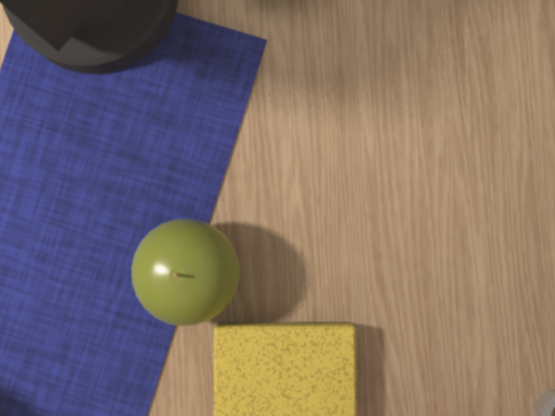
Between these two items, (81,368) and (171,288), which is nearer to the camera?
(171,288)

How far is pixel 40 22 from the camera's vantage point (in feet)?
1.31

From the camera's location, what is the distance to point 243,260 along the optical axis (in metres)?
0.52

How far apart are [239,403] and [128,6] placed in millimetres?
324

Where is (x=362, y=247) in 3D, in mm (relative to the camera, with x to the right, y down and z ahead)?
(70, 32, 524)

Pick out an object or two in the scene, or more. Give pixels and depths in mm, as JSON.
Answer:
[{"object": "sponge", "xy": [285, 369], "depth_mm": 494}]

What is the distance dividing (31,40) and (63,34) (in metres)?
0.09

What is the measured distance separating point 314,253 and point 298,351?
81 mm

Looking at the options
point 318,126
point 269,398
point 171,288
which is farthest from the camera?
point 318,126

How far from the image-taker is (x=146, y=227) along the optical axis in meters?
0.52

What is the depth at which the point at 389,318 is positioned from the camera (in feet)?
1.71

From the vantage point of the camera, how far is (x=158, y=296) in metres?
0.45

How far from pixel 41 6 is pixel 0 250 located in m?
0.23

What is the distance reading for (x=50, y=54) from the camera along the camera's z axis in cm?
49.8

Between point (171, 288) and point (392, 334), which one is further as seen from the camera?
point (392, 334)

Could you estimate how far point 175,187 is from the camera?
52.5cm

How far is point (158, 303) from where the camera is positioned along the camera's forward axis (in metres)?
0.45

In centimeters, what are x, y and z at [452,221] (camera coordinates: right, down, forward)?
(14.4, 1.1, 52.4)
